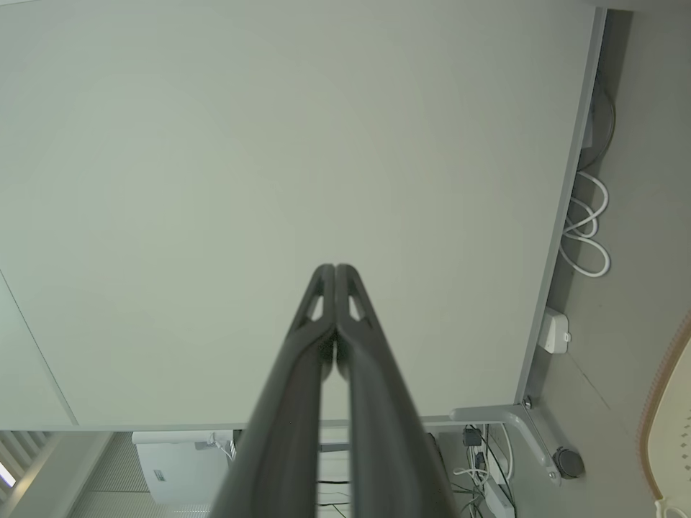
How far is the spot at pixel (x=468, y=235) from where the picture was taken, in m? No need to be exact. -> 0.69 m
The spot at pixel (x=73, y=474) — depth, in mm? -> 2066 mm
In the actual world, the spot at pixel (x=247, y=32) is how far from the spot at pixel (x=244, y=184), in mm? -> 237 mm
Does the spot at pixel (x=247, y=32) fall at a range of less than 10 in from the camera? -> No
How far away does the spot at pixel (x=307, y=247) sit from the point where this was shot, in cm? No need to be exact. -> 69 cm
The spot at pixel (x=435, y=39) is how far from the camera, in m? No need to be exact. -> 0.54 m
